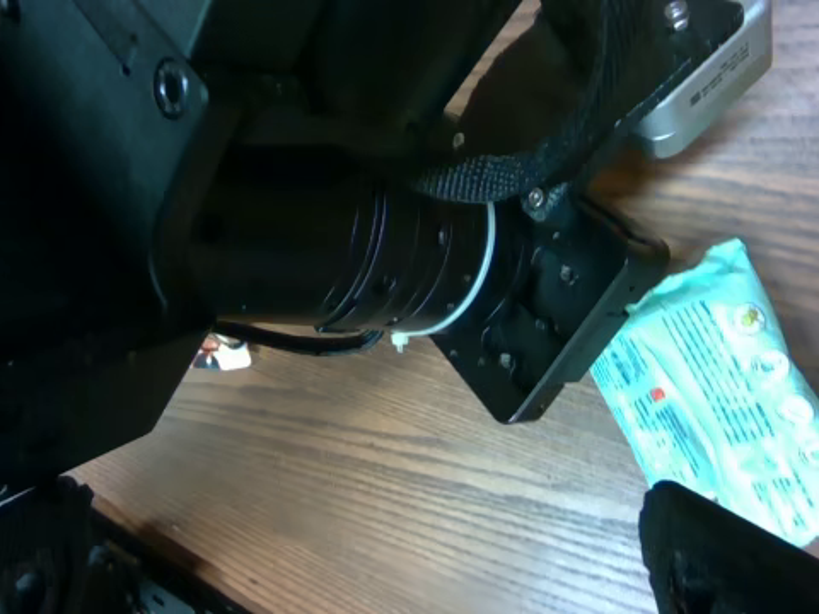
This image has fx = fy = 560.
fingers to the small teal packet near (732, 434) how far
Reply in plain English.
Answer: approx 19.0 centimetres
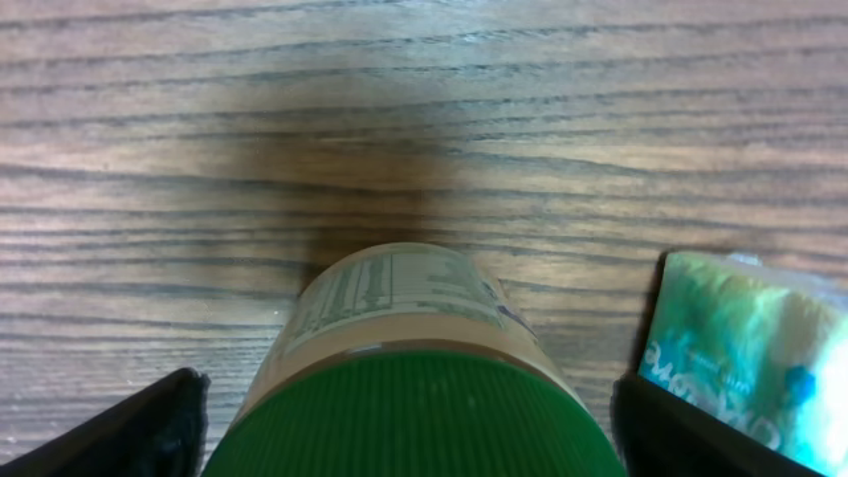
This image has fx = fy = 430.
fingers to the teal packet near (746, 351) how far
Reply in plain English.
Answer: approx 7.5 centimetres
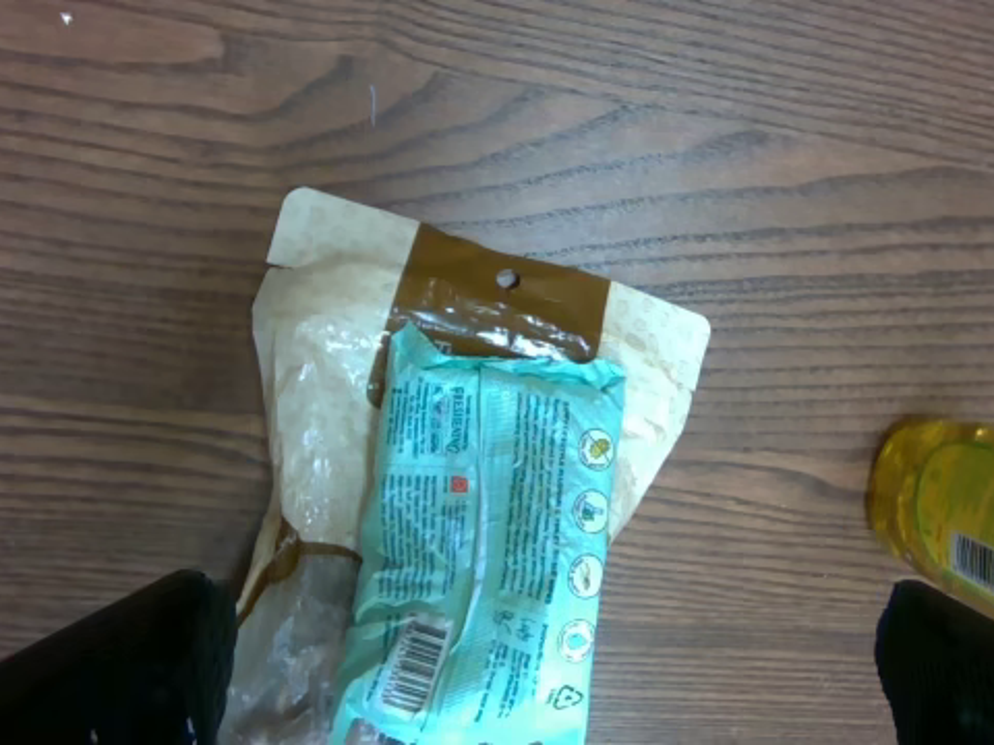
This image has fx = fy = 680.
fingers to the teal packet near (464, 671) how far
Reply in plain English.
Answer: approx 11.7 centimetres
